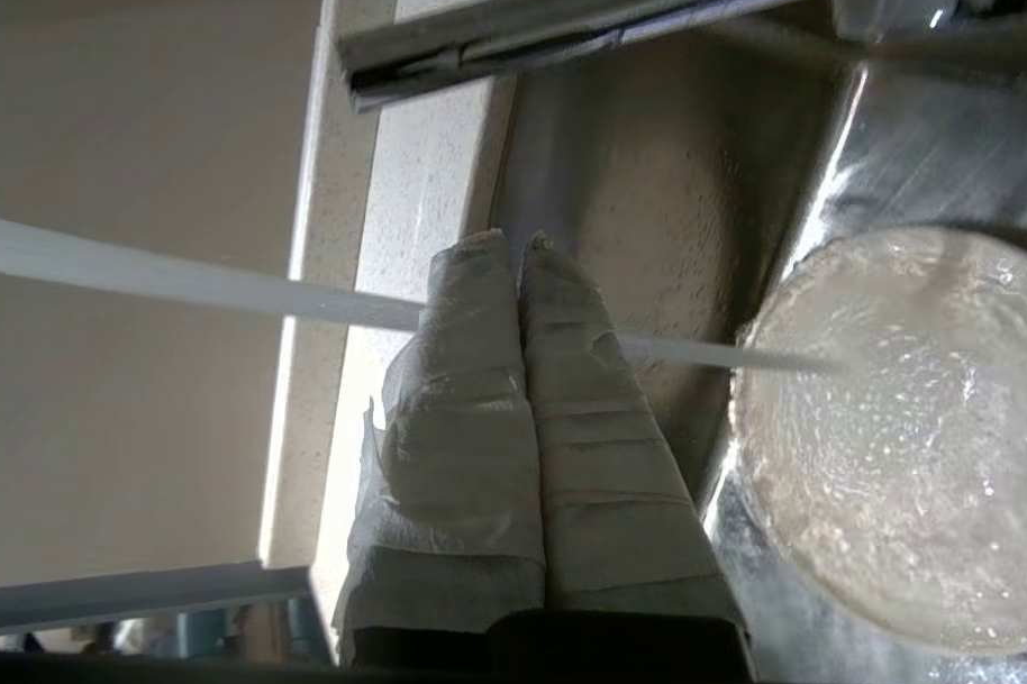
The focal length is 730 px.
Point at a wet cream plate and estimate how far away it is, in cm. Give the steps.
Pixel: (943, 439)
Edges: (942, 228), (942, 650)
Size in the image = 650 - 228 = 422 px
Actual size: about 19.8 cm
Depth = focal length * actual size / size in the image = 730 * 19.8 / 422 = 34.3 cm
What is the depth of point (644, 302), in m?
0.428
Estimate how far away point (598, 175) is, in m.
0.392
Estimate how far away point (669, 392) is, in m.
0.461
